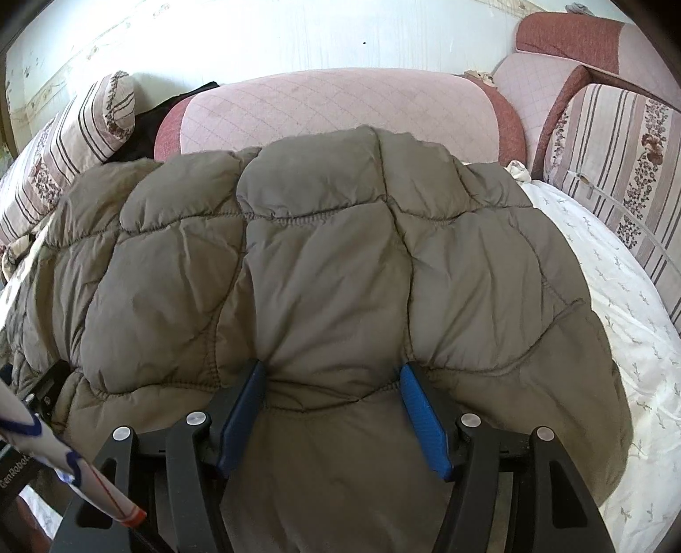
Quick check: how far is the pink cushion at pixel <336, 109> from the surface at <379, 358>? Give it in millimetres. No need to be exact.
454 mm.
Let me check the distance from the surface at <529, 274> to the surface at <315, 478>. Give it in millimetres. No need to be exact.
148 mm.
Can you tell me whether the pink cushion at pixel <336, 109> or the surface at <529, 274> is closer to the camera?
The surface at <529, 274>.
